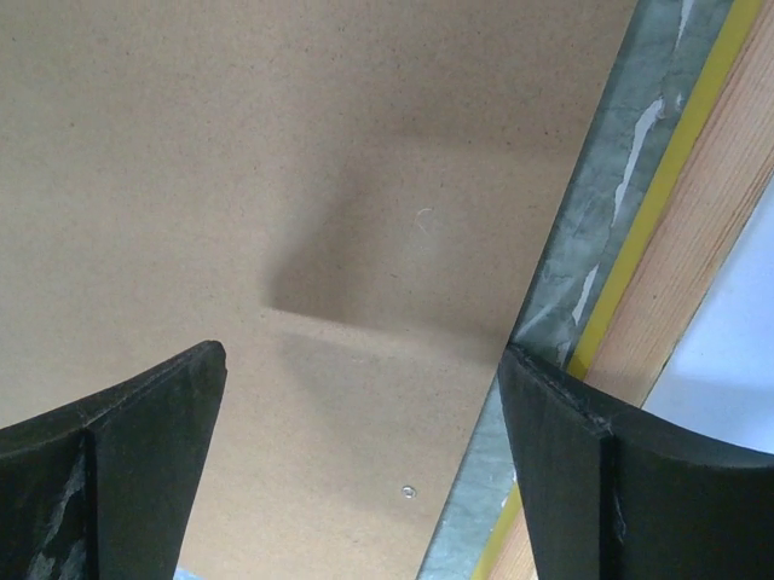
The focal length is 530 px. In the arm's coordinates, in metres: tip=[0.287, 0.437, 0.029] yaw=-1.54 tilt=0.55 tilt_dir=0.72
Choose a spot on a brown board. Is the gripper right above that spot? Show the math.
Brown board: at (260, 175)
Spot straight below the gripper: (381, 328)
Gap right in the image ~ -0.037 m
Gap up in the image ~ 0.045 m
Image right, in the arm's axes = (cos(yaw), sin(yaw)) = (cos(-1.54), sin(-1.54)) = (0.031, -1.000)
Image up, in the arm's axes = (-sin(yaw), cos(yaw)) = (1.000, 0.031)
Move = gap right * image right + gap up * image up = -0.037 * (0.031, -1.000) + 0.045 * (1.000, 0.031) = (0.044, 0.038) m
New position = tip + move = (0.287, 0.437) + (0.044, 0.038) = (0.331, 0.475) m
Length of the move = sqrt(0.044**2 + 0.038**2) = 0.058 m
Lined up (within 0.02 m)? 0.058 >= 0.02, so no
